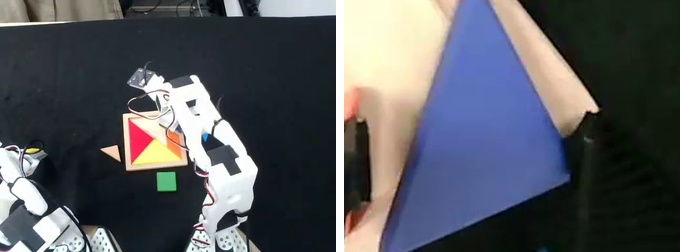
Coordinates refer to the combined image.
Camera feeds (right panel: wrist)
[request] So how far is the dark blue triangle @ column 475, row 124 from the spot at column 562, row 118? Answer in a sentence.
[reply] Measured point to point, the dark blue triangle @ column 475, row 124 and the spot at column 562, row 118 are 2.1 cm apart.
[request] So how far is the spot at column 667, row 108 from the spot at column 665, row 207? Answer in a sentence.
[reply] Measured point to point, the spot at column 667, row 108 and the spot at column 665, row 207 are 4.6 cm apart.
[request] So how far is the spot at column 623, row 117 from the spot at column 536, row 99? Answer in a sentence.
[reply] Measured point to point, the spot at column 623, row 117 and the spot at column 536, row 99 are 2.7 cm apart.
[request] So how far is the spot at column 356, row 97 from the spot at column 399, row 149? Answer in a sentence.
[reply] Measured point to point, the spot at column 356, row 97 and the spot at column 399, row 149 are 1.7 cm apart.
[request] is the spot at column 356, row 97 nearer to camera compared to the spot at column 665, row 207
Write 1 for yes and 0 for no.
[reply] 0
